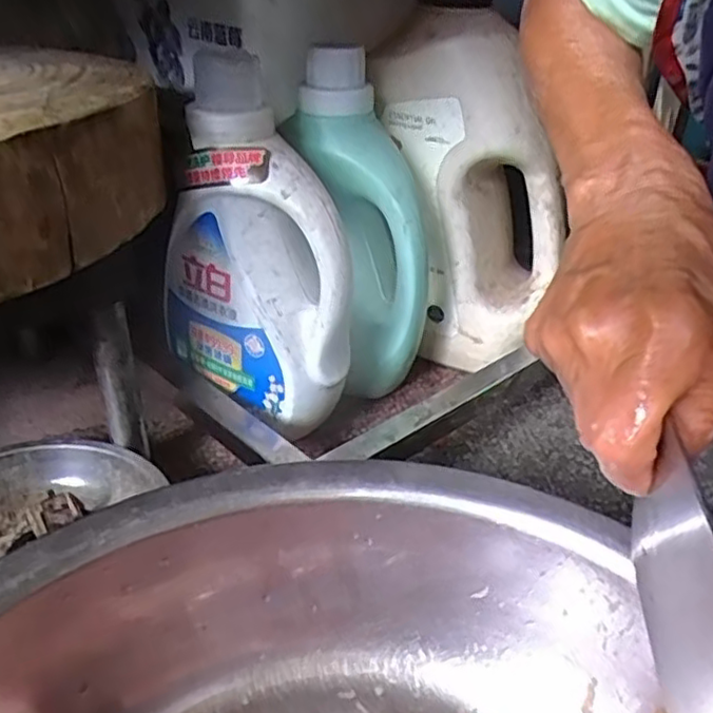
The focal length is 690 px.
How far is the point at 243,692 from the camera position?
1.260 feet

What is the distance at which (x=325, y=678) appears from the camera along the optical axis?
394 millimetres

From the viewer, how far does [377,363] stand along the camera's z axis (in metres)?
0.626

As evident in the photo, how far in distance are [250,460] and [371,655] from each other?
0.521 ft

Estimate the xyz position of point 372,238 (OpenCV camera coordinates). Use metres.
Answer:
(0.014, -0.102, 0.601)

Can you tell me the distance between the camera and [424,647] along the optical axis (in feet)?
1.309

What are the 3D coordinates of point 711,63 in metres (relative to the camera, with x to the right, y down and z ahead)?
(0.135, -0.111, 0.264)

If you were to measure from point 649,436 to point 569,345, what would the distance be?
44 mm

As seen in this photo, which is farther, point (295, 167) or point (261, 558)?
point (295, 167)

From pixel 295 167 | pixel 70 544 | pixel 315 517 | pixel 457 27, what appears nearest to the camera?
pixel 70 544

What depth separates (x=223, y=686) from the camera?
372 mm

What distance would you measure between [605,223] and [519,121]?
0.345m

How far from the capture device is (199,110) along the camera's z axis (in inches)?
19.09

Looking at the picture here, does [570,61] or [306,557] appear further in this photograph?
[306,557]

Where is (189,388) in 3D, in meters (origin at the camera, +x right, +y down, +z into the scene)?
(-0.136, 0.026, 0.565)

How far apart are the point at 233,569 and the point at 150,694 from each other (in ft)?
0.251

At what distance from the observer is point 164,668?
0.371 m

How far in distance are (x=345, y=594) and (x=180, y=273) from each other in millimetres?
289

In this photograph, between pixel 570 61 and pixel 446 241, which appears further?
pixel 446 241

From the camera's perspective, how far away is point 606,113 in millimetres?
313

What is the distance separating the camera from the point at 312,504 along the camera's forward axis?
381mm

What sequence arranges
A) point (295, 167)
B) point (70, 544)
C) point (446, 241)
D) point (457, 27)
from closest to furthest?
point (70, 544) < point (295, 167) < point (457, 27) < point (446, 241)

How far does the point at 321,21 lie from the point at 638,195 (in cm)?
48.3
